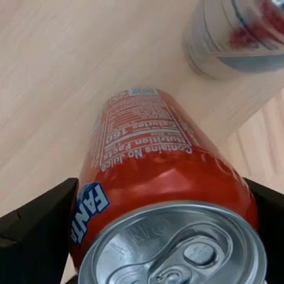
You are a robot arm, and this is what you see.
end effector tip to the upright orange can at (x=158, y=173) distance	4.0 cm
